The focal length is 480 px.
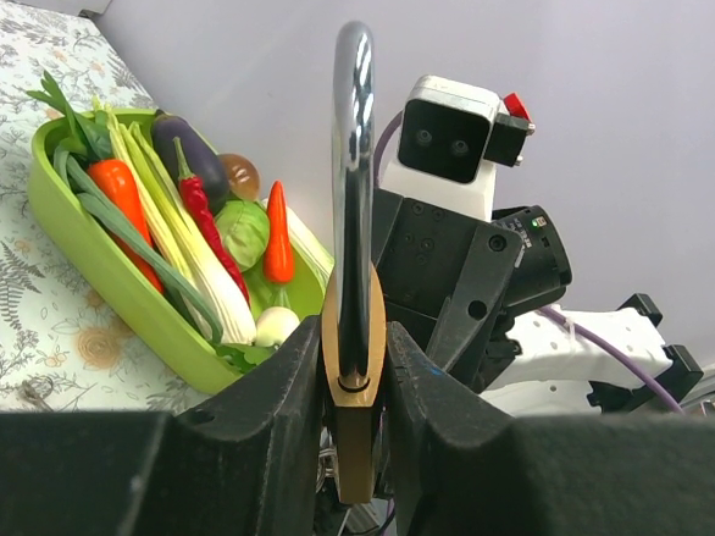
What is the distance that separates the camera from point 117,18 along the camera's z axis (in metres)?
0.800

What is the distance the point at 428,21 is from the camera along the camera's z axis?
67.5cm

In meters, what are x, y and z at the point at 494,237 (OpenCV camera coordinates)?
(0.063, -0.014, 0.220)

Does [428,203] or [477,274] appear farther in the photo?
[428,203]

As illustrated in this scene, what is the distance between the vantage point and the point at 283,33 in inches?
28.91

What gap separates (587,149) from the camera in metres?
0.665

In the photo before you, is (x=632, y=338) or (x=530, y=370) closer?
(x=530, y=370)

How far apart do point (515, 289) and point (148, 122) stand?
515 millimetres

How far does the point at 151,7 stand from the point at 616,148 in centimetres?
75.1

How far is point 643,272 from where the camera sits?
2.267ft

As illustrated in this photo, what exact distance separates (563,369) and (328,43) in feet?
1.871

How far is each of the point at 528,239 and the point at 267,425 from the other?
254 millimetres

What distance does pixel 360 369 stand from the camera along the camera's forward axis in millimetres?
108

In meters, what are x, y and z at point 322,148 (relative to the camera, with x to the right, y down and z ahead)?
(-0.055, -0.191, 0.767)

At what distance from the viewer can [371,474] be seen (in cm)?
12.6

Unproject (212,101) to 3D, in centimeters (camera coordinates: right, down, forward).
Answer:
(-24.0, -27.5, 79.4)

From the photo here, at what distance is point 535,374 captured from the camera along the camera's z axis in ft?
1.317

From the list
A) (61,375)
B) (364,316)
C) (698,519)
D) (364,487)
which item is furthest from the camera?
(61,375)

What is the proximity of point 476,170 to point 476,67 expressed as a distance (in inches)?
20.12

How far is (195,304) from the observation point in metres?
0.442

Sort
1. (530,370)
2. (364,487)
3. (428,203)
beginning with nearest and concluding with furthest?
(364,487), (428,203), (530,370)

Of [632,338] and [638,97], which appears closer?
[632,338]

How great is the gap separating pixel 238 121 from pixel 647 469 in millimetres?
831
